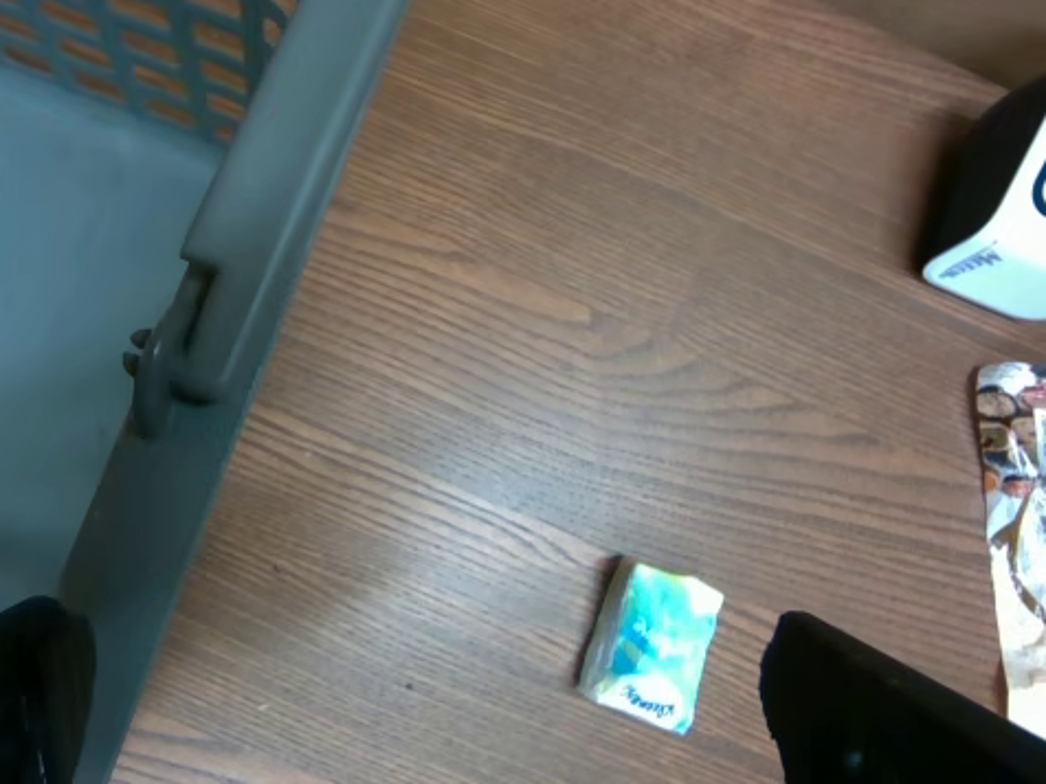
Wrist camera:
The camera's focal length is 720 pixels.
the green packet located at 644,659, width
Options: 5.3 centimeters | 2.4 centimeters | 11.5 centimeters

5.3 centimeters

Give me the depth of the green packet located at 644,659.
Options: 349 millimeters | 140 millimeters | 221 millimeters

349 millimeters

